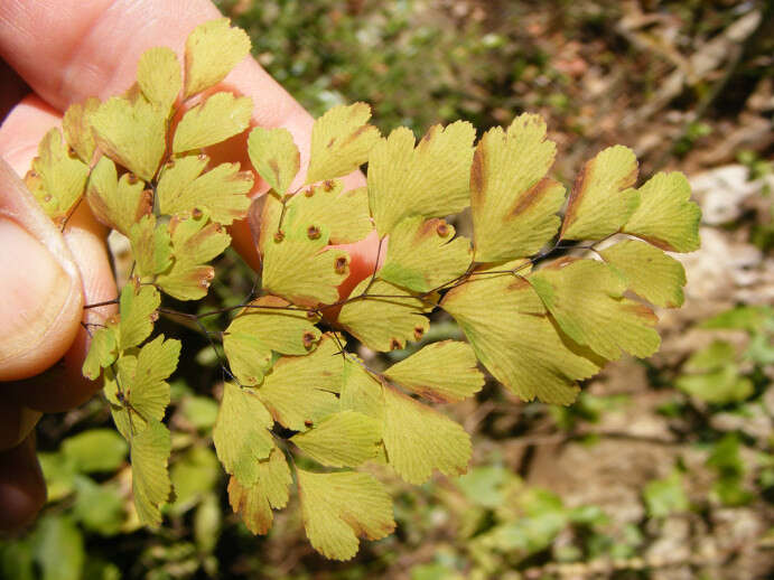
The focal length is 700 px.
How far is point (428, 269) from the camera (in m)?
0.119
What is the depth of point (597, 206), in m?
0.118
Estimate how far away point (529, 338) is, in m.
0.118
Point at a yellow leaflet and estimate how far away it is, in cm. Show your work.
Pixel: (518, 337)
Endpoints: (464, 283), (575, 396)
Apparent size = √((575 - 464)² + (396 - 283)²) = 158 px
Physical size ≈ 2.7 cm
Depth = focal length × physical size / apparent size = 700 × 2.7 / 158 = 12.0 cm
